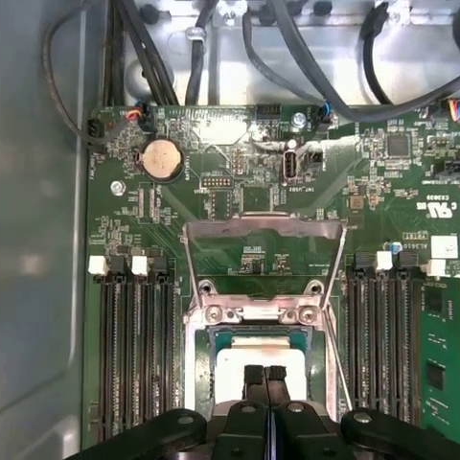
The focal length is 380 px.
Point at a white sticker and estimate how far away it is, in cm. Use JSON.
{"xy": [445, 248], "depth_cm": 19.3}
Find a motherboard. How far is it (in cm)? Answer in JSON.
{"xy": [368, 259], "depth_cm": 18.2}
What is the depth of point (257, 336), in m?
0.19
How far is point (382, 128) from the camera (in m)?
0.20
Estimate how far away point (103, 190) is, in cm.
19.8
